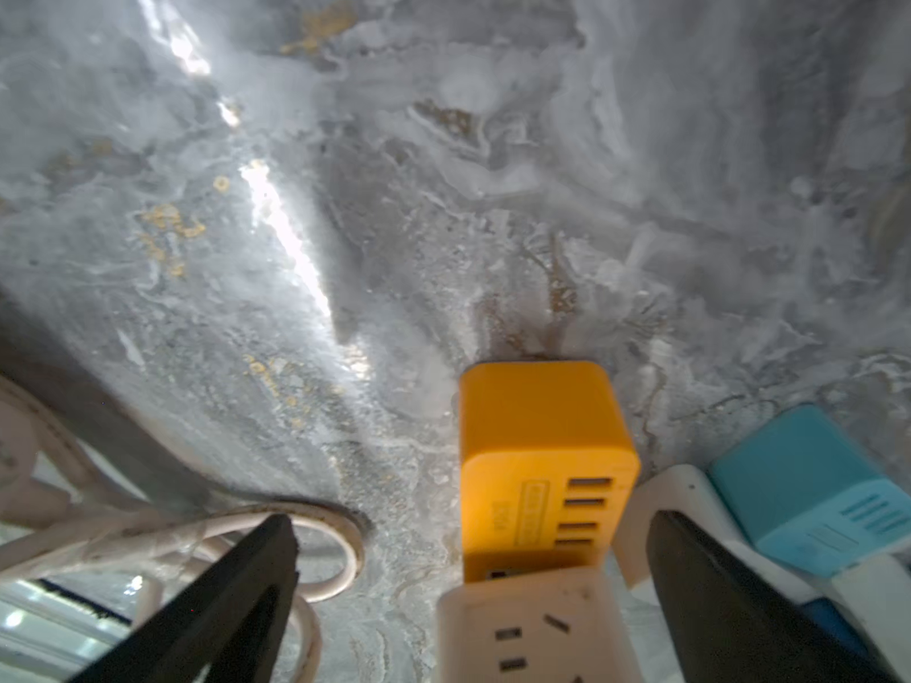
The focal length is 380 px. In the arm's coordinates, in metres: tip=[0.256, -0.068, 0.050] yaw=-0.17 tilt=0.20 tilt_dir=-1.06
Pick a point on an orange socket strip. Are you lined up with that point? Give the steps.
Orange socket strip: pixel (551, 463)
Going straight down, the gripper lands at: (473, 501)
Error right in the picture ≈ 0.020 m
Error up in the picture ≈ 0.013 m
Picture right, in the arm's axes = (cos(yaw), sin(yaw)) = (cos(-0.17), sin(-0.17)) = (0.986, -0.169)
Picture up, in the arm's axes = (-sin(yaw), cos(yaw)) = (0.169, 0.986)
Move = error right × picture right + error up × picture up = 0.020 × (0.986, -0.169) + 0.013 × (0.169, 0.986) = (0.022, 0.009) m
Goal = tip + move = (0.256, -0.068) + (0.022, 0.009) = (0.278, -0.059) m
Length of the move = √(0.022² + 0.009²) = 0.024 m
Lined up (within 0.02 m)? 0.024 ≥ 0.02, so no
